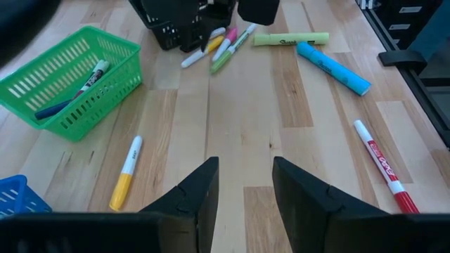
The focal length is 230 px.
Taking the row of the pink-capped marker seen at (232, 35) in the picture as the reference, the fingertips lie below it.
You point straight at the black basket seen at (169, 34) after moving 101 mm to the left and 74 mm up.
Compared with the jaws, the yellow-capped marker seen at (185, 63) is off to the left.
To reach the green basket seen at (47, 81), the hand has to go left.
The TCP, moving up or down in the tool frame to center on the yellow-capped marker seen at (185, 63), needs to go 30 mm up.
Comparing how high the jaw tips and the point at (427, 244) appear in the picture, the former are higher.
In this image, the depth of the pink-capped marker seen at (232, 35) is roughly 372 mm.
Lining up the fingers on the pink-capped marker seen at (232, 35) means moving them 2 mm to the left and 72 mm up.
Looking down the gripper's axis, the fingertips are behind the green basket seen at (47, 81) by 217 mm.
